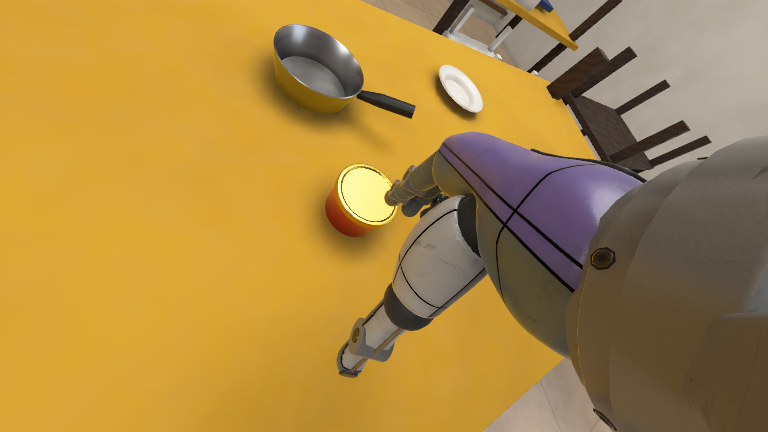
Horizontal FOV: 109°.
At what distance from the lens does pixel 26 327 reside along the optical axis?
0.695 ft

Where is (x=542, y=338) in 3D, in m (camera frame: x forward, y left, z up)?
(0.063, -0.036, -0.028)

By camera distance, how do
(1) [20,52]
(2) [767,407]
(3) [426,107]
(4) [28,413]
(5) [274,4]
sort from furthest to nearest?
(3) [426,107] > (5) [274,4] > (1) [20,52] > (4) [28,413] > (2) [767,407]

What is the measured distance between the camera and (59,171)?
10.15 inches

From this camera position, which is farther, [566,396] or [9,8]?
[566,396]

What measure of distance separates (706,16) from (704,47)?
0.799 feet

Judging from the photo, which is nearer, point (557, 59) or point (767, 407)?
point (767, 407)

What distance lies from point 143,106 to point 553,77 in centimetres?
397.8

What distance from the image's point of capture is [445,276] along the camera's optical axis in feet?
0.300

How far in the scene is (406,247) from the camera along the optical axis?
101 millimetres

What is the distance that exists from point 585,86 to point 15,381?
6.768 ft

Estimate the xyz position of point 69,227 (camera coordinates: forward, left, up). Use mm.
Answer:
(246, 279, -10)

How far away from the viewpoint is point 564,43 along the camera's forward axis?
1.968 meters

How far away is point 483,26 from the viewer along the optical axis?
11.728 feet

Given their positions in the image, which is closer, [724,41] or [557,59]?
[724,41]

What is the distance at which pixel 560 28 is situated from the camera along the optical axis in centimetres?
197.0

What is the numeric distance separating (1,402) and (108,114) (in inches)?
10.31

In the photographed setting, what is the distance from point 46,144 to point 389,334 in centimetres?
36.9

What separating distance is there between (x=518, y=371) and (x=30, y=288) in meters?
0.587

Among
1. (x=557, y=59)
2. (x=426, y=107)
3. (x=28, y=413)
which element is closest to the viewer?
(x=28, y=413)

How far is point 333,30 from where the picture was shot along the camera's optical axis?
0.563m

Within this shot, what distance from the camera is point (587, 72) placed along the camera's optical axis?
1.061m

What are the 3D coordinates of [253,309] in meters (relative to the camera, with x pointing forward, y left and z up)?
(0.294, 0.139, -0.099)
